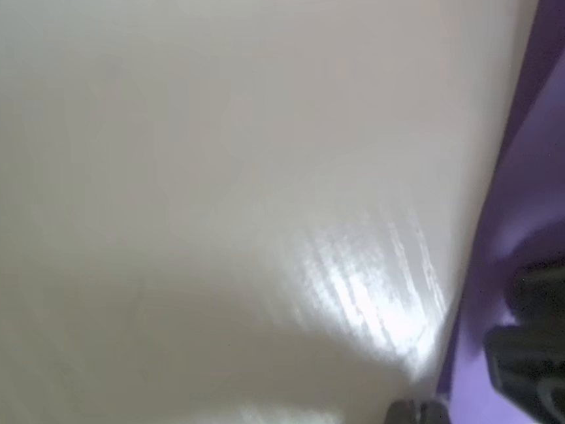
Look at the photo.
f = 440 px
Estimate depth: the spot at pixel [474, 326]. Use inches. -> 3.8 inches
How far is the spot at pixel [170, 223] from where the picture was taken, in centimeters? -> 7.7 centimeters
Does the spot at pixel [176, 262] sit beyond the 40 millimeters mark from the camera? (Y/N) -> Y
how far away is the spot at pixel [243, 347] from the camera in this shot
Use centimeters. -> 8.6 centimeters
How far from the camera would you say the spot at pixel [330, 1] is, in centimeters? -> 7.2 centimeters
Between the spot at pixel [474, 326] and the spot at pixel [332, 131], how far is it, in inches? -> 2.2 inches
